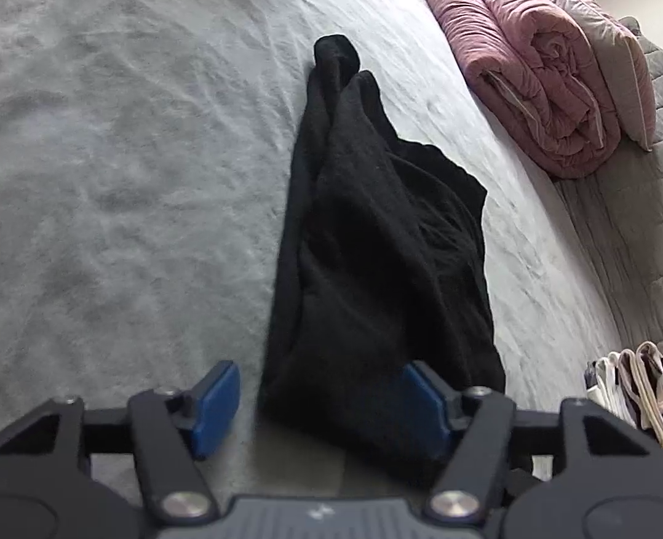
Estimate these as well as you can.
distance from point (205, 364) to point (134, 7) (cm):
20
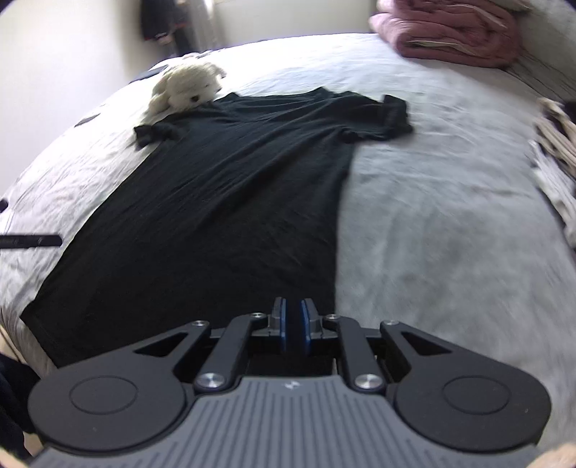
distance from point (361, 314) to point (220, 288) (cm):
12
